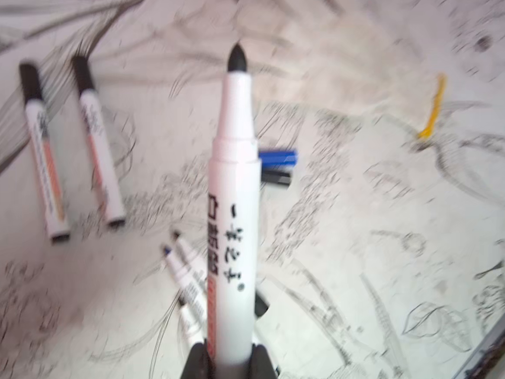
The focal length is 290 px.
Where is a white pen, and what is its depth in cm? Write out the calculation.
Position in the image: (233, 162)
Edge pixels: (208, 235), (257, 237)
Size in the image = √((257 - 208)² + (237 - 235)²) = 49 px
Real size ≈ 1.3 cm
Distance = focal length · real size / size in the image = 290 · 1.3 / 49 = 7.7 cm
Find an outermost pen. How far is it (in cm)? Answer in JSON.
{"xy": [57, 225], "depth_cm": 20.8}
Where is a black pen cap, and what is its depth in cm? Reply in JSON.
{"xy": [31, 86], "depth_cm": 22.3}
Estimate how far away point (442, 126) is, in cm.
29.5
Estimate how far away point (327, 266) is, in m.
0.247
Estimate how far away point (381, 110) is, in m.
0.282
